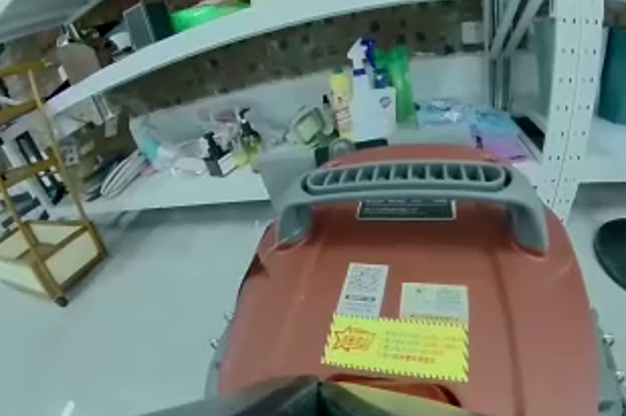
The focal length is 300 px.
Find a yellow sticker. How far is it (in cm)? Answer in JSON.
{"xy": [360, 344], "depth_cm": 13.8}
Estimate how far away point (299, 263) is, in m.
0.179
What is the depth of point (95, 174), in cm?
109.1
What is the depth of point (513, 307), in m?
0.131
